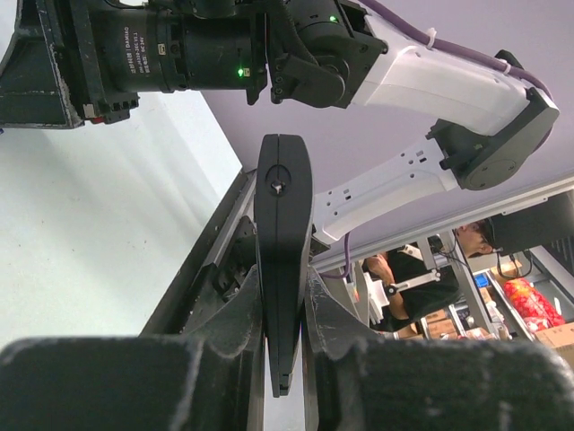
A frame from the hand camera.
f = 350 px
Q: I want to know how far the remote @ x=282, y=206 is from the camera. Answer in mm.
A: Approximately 86 mm.
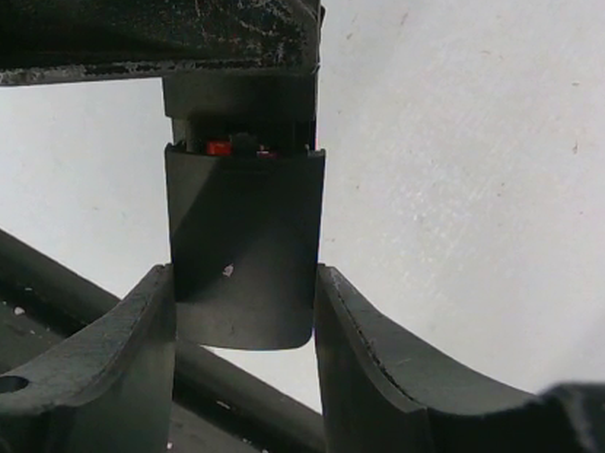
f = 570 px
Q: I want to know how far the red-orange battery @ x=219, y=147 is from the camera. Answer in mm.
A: Approximately 135 mm.
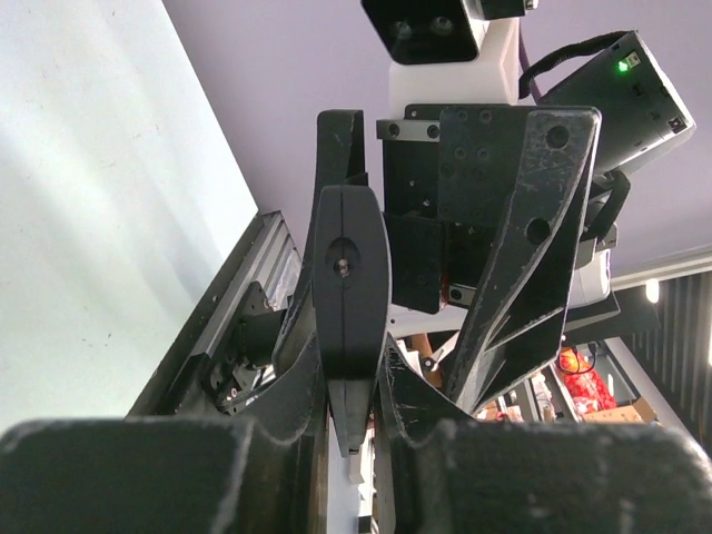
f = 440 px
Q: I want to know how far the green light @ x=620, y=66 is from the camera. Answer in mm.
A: Approximately 201 mm.
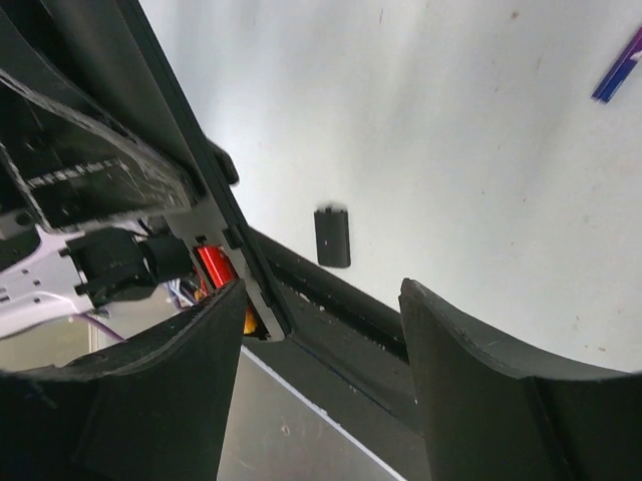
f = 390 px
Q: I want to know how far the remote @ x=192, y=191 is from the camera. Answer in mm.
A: Approximately 139 mm.
